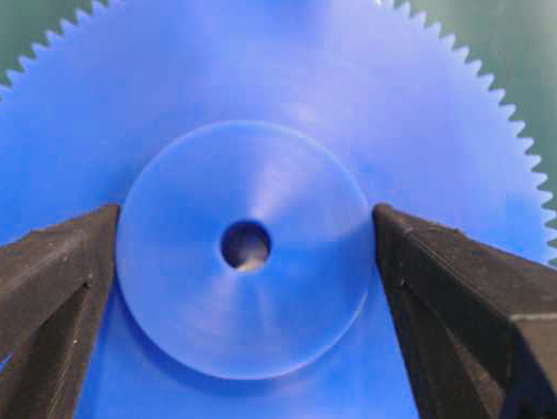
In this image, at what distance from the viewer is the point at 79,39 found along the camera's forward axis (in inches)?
6.96

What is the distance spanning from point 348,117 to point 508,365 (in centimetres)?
9.2

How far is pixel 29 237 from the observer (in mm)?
139

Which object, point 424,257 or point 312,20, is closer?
point 424,257

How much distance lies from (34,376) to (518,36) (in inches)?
6.97

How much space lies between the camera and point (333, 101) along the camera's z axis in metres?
0.18

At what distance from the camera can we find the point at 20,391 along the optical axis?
0.420 feet

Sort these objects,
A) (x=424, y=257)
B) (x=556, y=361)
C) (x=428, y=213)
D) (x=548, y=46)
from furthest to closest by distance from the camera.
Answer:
(x=548, y=46) > (x=428, y=213) > (x=424, y=257) > (x=556, y=361)

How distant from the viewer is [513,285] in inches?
4.33

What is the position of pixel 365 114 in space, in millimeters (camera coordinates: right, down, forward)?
(22, -24, 176)

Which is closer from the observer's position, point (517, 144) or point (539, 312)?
point (539, 312)

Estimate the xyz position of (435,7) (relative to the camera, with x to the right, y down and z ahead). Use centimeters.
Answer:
(5.1, -6.6, 22.3)

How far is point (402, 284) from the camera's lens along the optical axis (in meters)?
0.15

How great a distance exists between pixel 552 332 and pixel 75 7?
0.641 ft

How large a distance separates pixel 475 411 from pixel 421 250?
0.106 feet

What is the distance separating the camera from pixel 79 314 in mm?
146

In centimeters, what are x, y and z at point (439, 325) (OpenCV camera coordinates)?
(3.3, 2.3, 14.0)

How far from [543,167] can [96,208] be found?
0.14 metres

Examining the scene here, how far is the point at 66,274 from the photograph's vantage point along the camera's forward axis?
13.6cm

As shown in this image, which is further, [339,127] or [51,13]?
[51,13]

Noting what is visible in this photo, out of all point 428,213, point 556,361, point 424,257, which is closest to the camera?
point 556,361

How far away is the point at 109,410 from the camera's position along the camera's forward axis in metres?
0.17

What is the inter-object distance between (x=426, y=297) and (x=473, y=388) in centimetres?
2.0
